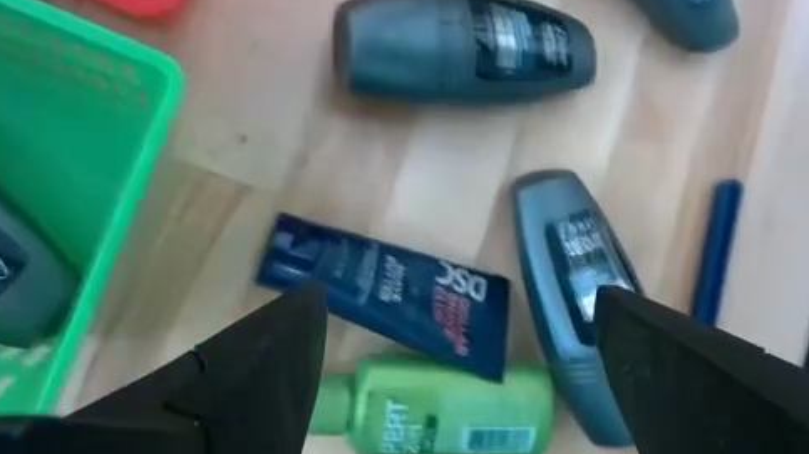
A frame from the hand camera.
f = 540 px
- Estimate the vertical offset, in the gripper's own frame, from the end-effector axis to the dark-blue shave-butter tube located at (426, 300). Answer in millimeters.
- The up/down offset of the dark-blue shave-butter tube located at (426, 300) from the tool axis, in the gripper's own frame, is 49 millimeters down.
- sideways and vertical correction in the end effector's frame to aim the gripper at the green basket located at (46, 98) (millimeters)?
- The sideways and vertical offset from the gripper's axis to the green basket located at (46, 98) is 141 millimeters left and 28 millimeters up.
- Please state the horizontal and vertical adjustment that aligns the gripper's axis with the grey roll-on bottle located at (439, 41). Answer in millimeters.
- The sideways and vertical offset from the gripper's axis to the grey roll-on bottle located at (439, 41) is 1 millimeter left and 47 millimeters up.
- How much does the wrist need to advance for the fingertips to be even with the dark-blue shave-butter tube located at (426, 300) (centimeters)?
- 8.9 centimeters or so.
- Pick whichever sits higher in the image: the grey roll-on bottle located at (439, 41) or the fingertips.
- The grey roll-on bottle located at (439, 41) is higher in the image.
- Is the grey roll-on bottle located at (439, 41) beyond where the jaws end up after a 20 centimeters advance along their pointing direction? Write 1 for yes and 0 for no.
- 0
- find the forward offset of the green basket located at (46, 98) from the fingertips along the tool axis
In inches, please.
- Something like 3.8 inches.
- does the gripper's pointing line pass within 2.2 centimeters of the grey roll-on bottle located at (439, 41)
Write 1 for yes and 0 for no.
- 0
